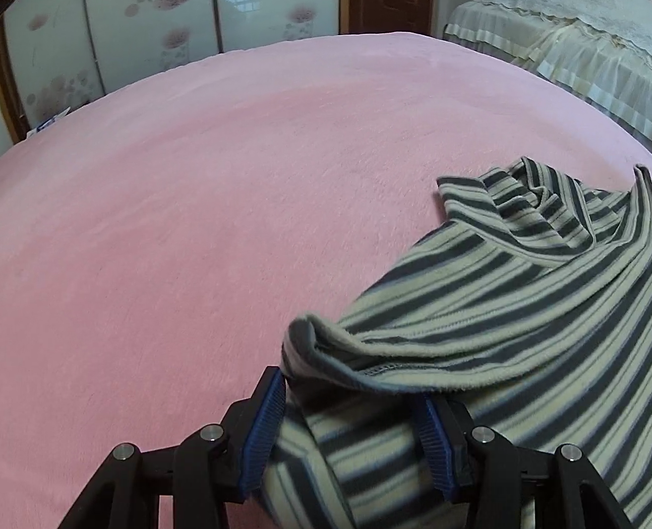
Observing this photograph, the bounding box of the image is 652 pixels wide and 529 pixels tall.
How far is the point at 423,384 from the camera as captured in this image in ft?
0.290

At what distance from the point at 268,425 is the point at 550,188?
0.730 ft

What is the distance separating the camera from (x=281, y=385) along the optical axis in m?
0.097

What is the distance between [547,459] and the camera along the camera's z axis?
0.179ft

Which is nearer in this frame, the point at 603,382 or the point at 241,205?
the point at 603,382

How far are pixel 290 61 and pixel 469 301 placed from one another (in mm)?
624

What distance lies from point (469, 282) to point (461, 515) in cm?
9.5

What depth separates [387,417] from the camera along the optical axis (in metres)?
0.093

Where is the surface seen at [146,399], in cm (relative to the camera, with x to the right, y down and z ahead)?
(-6.9, 4.9, 9.6)

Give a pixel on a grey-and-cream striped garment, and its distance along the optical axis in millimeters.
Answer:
(547, 318), 108 millimeters

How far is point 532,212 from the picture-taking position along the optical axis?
0.509 ft

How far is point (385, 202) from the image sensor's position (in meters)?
0.167

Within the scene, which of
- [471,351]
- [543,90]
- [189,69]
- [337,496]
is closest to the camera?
[337,496]

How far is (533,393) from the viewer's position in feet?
0.296

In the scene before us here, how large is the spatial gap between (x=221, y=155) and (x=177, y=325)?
0.152 m

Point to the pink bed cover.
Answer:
[193,206]

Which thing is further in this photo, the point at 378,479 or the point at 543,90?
the point at 543,90

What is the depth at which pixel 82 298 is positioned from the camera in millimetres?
132

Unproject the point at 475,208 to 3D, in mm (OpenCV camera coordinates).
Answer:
(83, -33, 158)
